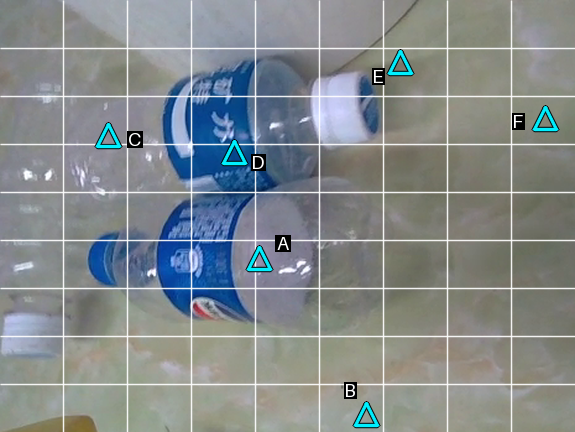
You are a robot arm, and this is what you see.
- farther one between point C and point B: Point C
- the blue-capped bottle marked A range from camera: 17.8 cm
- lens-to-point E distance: 24.4 cm
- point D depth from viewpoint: 20.7 cm
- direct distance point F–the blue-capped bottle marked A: 13.4 cm
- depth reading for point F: 19.7 cm
